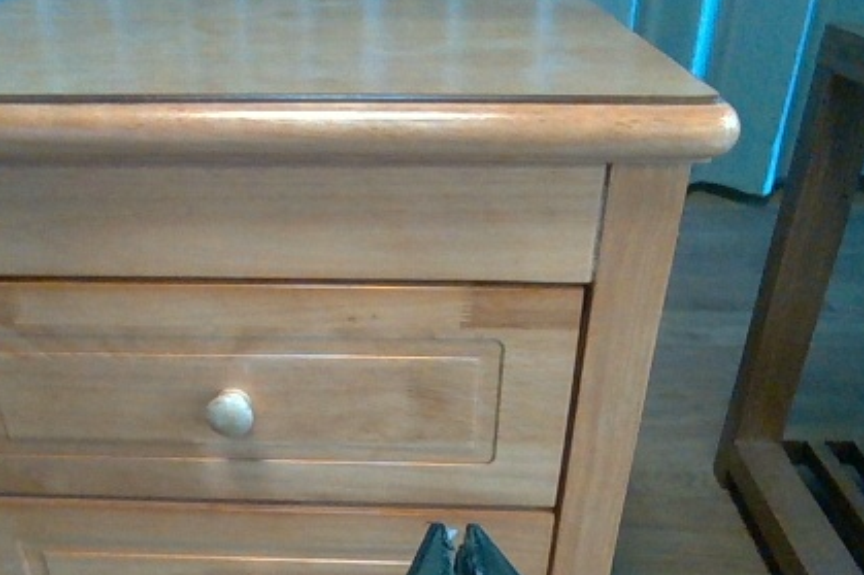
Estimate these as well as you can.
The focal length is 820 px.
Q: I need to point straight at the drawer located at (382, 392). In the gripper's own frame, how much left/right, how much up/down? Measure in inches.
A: Left 0.1in, down 6.7in.
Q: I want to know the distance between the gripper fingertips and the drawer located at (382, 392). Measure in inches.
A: 13.7in.
